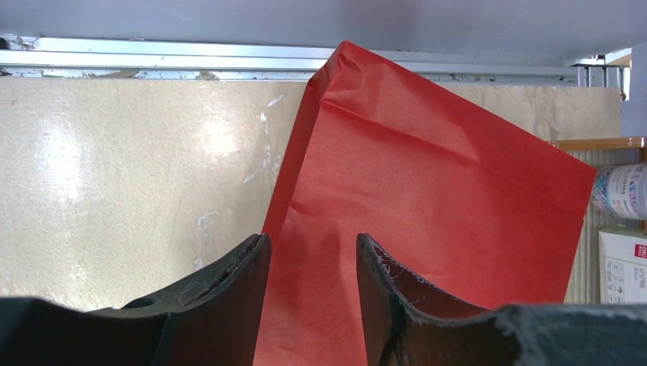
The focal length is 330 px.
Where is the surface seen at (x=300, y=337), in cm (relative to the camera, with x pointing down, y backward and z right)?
(8.8, -19.1, -1.6)

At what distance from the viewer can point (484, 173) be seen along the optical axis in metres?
0.223

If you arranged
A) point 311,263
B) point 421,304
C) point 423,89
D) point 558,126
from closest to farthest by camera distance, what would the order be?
point 421,304 → point 311,263 → point 423,89 → point 558,126

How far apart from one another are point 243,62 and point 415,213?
19.5 cm

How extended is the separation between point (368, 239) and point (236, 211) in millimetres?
159

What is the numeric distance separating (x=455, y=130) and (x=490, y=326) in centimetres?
19.9

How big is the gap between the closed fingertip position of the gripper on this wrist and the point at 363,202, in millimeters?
62

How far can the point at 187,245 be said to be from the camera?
0.830 feet

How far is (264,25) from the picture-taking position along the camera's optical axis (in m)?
0.266

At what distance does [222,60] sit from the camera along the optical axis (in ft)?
0.915

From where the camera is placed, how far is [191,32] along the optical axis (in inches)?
10.45

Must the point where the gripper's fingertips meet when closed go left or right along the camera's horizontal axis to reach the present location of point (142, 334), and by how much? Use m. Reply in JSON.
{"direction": "left", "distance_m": 0.019}

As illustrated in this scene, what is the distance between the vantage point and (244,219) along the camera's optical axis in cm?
26.5

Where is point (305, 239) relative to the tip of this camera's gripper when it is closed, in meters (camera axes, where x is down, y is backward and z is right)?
(0.007, -0.043, -0.006)

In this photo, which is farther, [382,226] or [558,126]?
[558,126]

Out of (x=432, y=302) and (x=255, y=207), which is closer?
(x=432, y=302)

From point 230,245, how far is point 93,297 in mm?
102

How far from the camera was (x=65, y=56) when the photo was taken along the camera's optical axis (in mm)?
247

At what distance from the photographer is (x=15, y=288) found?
22.1cm

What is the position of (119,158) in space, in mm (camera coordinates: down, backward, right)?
(-20, -237, -152)

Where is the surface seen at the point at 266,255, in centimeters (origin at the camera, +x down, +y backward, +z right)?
(2.9, -13.7, -2.6)

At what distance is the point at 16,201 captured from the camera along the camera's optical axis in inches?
8.65

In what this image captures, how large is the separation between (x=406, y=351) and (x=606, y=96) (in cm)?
46.9

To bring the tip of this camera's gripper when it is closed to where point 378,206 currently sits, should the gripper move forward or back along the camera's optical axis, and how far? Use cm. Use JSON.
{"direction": "forward", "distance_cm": 5.6}

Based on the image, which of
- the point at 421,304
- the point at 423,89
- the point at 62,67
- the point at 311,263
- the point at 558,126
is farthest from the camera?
the point at 558,126

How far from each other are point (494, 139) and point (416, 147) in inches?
2.41

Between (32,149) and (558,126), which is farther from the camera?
(558,126)
